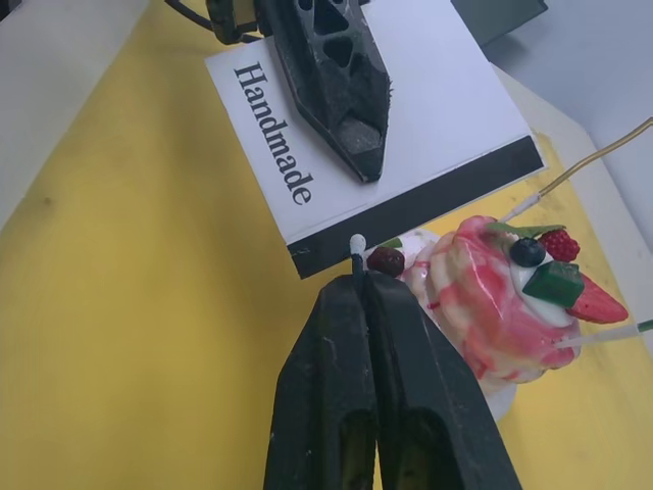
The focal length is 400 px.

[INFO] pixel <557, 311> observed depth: 17.3 cm
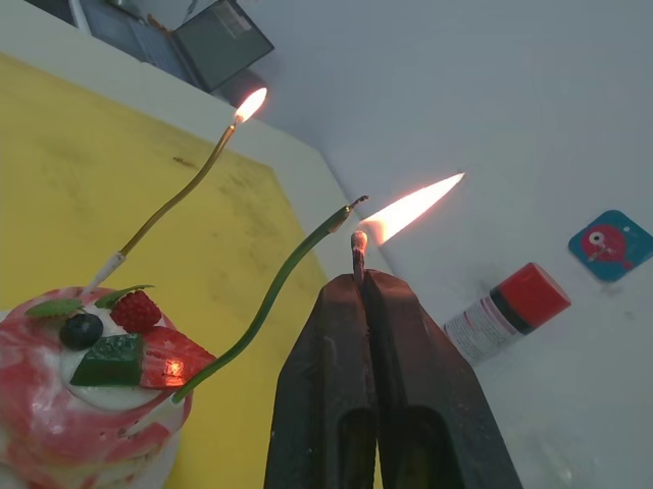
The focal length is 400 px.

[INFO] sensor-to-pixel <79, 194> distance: 30.3 cm
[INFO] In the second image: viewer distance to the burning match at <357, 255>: 10.2 cm
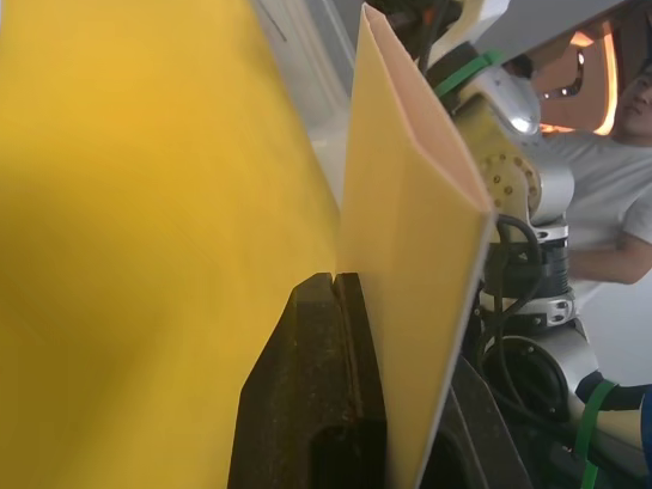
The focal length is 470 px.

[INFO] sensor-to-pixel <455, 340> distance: 4.9 cm
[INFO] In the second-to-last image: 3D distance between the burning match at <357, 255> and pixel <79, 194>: 28.7 cm
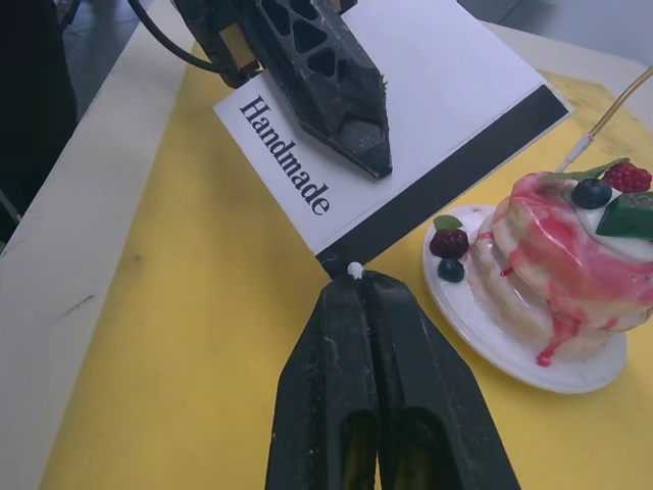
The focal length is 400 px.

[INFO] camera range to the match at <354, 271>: 10.0 cm
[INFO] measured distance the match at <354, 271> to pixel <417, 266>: 13.3 cm
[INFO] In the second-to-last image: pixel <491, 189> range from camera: 29.9 cm
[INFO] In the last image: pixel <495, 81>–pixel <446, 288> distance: 11.3 cm
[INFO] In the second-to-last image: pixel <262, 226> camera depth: 26.5 cm
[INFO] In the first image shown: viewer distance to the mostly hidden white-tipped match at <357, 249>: 11.1 cm
